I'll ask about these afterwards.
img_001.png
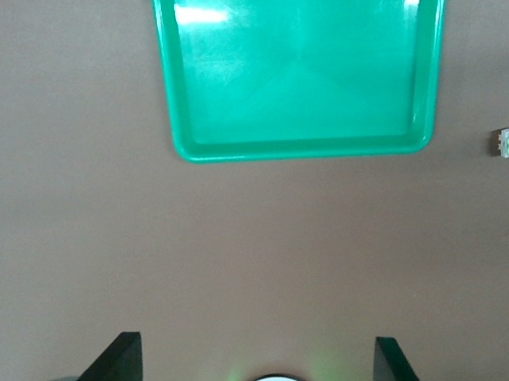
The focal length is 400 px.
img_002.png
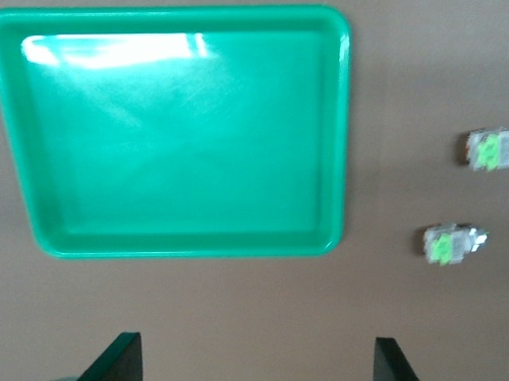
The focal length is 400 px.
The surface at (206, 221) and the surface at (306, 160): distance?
about 13.3 centimetres
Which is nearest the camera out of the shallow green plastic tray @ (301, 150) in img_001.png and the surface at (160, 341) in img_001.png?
the shallow green plastic tray @ (301, 150) in img_001.png
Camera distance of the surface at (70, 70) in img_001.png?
about 52.4 centimetres
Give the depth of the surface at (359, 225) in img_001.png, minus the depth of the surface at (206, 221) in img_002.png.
12.3 centimetres
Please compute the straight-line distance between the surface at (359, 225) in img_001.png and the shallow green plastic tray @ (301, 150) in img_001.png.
about 15.0 centimetres
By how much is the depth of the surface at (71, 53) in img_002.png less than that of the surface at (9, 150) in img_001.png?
16.1 centimetres
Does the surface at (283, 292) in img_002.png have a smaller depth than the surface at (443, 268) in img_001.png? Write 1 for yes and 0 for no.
1
